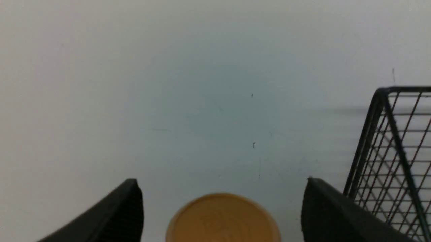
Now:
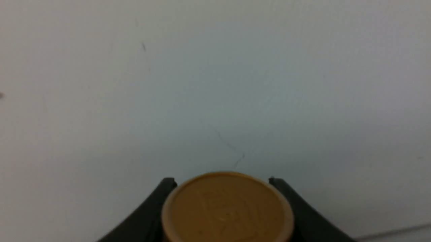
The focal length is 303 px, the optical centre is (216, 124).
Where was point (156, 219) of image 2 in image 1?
on the gripper
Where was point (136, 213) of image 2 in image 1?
on the gripper
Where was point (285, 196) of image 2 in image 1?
on the gripper
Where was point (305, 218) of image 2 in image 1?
on the gripper
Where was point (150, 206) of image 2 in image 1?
on the gripper
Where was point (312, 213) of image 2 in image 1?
on the gripper
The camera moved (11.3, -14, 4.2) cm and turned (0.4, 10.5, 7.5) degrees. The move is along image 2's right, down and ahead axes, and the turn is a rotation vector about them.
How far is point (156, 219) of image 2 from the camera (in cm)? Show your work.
Match in image 1: it moves with the camera, so can't triangulate
Depth by eye: about 8.4 cm
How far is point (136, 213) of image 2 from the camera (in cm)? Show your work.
Match in image 1: it moves with the camera, so can't triangulate
Depth by eye: about 8.8 cm
